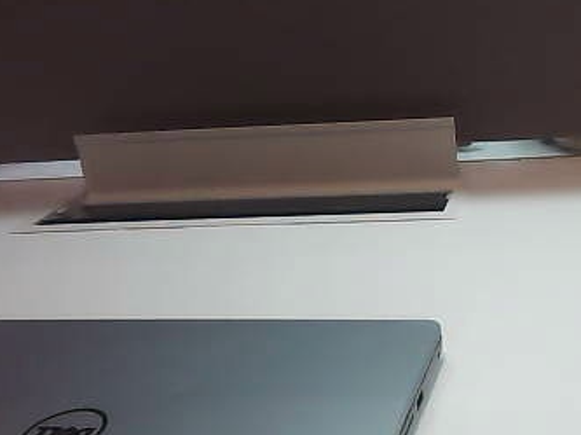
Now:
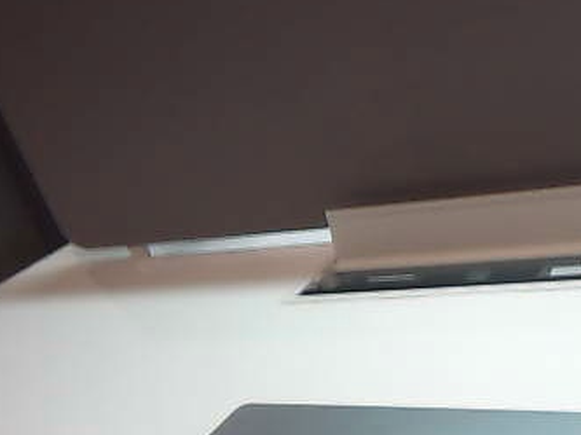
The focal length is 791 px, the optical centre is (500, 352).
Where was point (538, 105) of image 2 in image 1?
[316, 32]
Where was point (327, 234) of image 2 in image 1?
[77, 167]
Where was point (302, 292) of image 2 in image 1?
[40, 222]
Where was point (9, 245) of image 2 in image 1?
out of view
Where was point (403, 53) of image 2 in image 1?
out of view
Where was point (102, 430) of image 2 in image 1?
out of view
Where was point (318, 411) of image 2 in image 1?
[35, 325]
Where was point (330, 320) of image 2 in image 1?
[70, 248]
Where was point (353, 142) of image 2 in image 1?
[107, 59]
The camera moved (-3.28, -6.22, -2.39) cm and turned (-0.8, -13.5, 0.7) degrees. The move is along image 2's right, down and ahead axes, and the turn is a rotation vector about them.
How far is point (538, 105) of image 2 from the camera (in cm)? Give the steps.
Same point in image 1: (316, 32)
Lens distortion: small
Without the rotation = (316, 32) rotated by (0.8, 13.5, -0.7) degrees = (501, 29)
Disparity in y = 29 − 105 = -76 px
Pixels from centre = 29 − 352 = -323 px
Depth = (focal length × move down − pixels from centre × move ahead) ÷ disparity = (791 × (-6.22) − (-323) × (-2.39)) ÷ (-76) = (-4920.02 − 771.97) ÷ (-76) = -5691.99 ÷ (-76) = 74.9 cm
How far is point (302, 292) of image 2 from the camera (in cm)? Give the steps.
Same point in image 1: (40, 222)
Lens distortion: small
Without the rotation = (40, 222) rotated by (0.8, 13.5, -0.7) degrees = (261, 228)
Disparity in y = 228 − 292 = -64 px
Pixels from centre = 228 − 352 = -124 px
Depth = (focal length × move down − pixels from centre × move ahead) ÷ disparity = (791 × (-6.22) − (-124) × (-2.39)) ÷ (-64) = (-4920.02 − 296.36) ÷ (-64) = -5216.38 ÷ (-64) = 81.5 cm
